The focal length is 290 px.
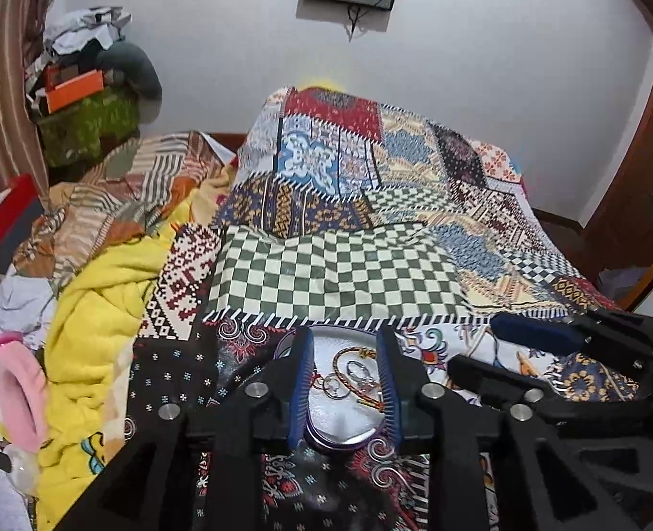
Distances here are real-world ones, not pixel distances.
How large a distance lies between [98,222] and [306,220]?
19.25 inches

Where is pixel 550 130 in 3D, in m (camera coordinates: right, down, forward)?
(1.328, -0.816, 1.241)

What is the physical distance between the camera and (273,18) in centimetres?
96.0

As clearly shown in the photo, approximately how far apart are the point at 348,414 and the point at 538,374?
22.0 centimetres

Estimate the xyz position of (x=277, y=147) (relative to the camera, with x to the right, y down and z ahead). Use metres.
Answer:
(-0.094, -0.219, 0.513)

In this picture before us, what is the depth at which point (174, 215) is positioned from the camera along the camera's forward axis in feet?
1.645

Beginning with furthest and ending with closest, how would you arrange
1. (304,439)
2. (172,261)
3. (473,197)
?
(473,197) → (172,261) → (304,439)

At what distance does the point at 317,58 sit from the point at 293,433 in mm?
1450

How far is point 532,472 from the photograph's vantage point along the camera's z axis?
44 millimetres

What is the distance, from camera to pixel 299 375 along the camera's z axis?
0.093 meters

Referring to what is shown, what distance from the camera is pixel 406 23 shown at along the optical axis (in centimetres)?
96.0

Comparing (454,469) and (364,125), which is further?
(364,125)

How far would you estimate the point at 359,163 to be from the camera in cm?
58.6

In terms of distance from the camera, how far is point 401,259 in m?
0.309

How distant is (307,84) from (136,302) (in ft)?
4.258

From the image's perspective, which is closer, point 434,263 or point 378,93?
point 434,263

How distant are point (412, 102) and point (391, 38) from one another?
34.9cm

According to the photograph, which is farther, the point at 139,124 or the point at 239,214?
the point at 139,124

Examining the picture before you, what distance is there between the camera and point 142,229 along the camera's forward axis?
55.4 cm

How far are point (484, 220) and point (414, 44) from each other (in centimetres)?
104.1

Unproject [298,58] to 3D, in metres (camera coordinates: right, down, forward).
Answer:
(-0.148, -0.958, 1.113)

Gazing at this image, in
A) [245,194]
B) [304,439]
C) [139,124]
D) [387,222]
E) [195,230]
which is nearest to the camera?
[304,439]

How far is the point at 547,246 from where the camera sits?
0.536 metres
